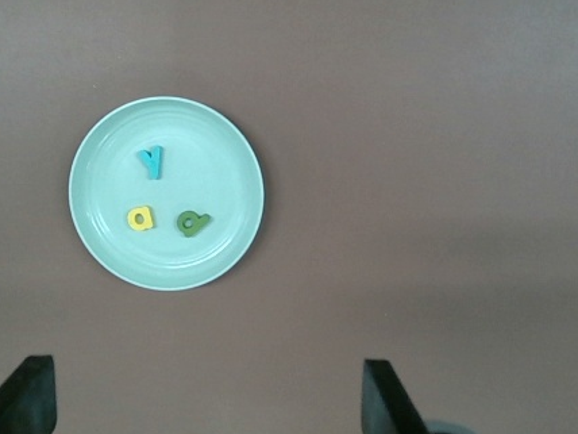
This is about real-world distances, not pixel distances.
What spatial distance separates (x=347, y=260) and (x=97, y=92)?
0.317 m

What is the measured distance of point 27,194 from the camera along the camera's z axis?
1.770 ft

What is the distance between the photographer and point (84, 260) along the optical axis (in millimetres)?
557

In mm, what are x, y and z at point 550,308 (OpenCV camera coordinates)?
(279, 97, 590)

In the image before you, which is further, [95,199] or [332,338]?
[332,338]

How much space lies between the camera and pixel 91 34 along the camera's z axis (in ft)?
1.674

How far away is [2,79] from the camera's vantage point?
0.514 metres

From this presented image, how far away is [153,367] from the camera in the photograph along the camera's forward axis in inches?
23.01

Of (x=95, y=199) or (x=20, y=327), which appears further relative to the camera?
(x=20, y=327)

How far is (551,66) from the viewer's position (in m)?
0.539

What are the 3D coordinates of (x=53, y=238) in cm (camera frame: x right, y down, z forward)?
(-25.6, 2.4, 55.1)

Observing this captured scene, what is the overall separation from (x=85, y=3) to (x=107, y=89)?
90 mm

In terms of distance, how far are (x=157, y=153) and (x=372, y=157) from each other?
0.731 feet

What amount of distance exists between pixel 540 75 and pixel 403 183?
175 mm

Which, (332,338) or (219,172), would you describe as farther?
(332,338)

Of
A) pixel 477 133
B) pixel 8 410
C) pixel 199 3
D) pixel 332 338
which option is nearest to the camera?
pixel 8 410

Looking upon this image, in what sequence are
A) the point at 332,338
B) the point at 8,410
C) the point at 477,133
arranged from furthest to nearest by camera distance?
the point at 332,338 → the point at 477,133 → the point at 8,410

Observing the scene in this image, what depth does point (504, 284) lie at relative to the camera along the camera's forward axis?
0.582m

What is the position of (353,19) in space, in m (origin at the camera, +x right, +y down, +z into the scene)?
(0.064, -0.199, 0.520)

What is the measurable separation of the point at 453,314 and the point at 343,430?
179 mm

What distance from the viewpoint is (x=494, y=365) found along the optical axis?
1.968 ft

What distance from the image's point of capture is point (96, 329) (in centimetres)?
57.3

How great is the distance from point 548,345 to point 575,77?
286 millimetres
